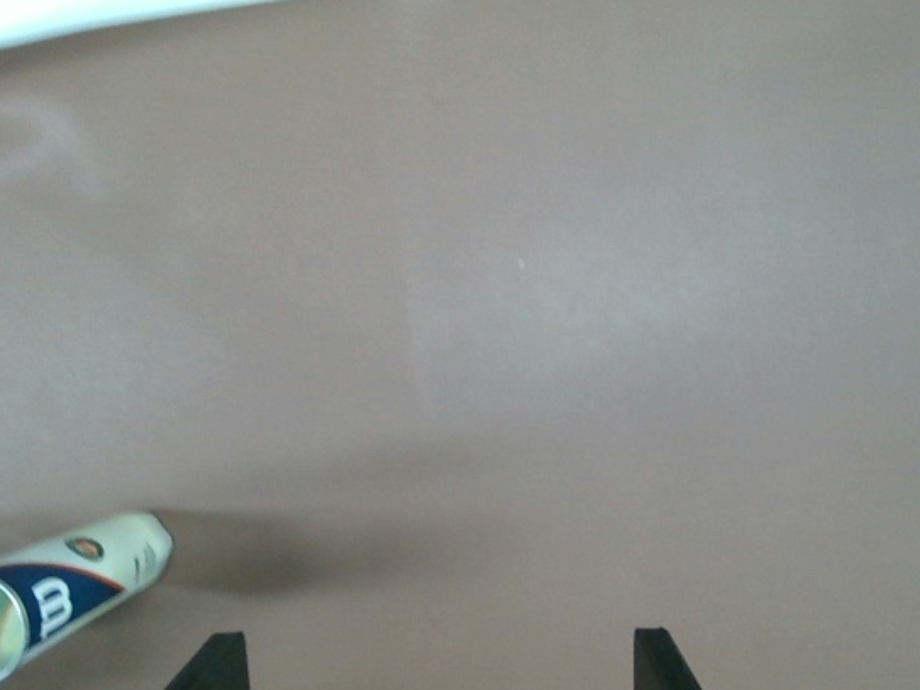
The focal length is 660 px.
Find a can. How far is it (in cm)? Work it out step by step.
Pixel: (9, 611)
Edge pixels: (33, 546), (66, 635)
Size in the image = sqrt((66 - 33)^2 + (635 - 546)^2) = 95 px
Physical size ≈ 7.0 cm
Depth = focal length * physical size / size in the image = 660 * 7.0 / 95 = 48.6 cm
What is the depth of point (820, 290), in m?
0.60
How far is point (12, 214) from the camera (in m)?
0.61
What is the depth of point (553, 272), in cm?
60.8
